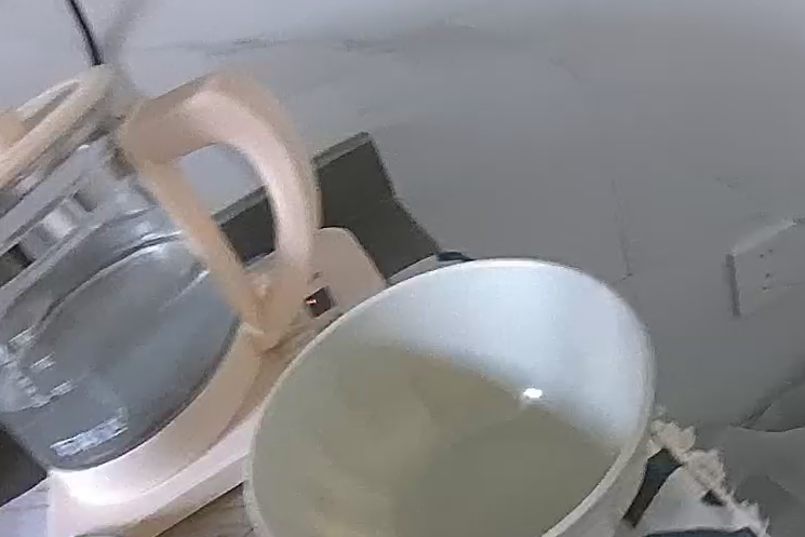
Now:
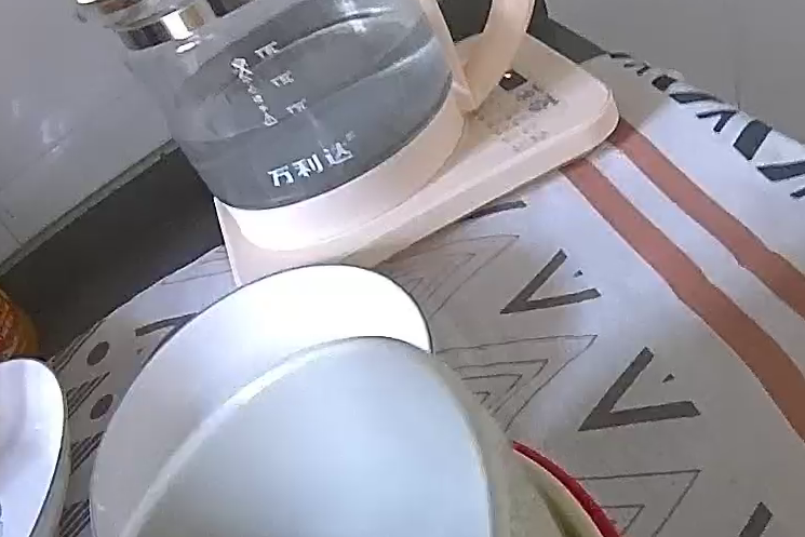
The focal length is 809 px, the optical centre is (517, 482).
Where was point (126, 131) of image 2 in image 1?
out of view
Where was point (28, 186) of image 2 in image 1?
out of view
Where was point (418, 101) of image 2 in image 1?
[195, 361]
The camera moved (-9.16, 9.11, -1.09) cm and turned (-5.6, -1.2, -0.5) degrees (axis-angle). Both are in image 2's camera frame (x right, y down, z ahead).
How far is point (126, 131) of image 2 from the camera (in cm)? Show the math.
Same point in image 1: out of view, so can't triangulate
Estimated depth ≈ 45.6 cm
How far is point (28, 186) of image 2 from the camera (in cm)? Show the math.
Same point in image 1: out of view, so can't triangulate
Estimated depth ≈ 44.5 cm
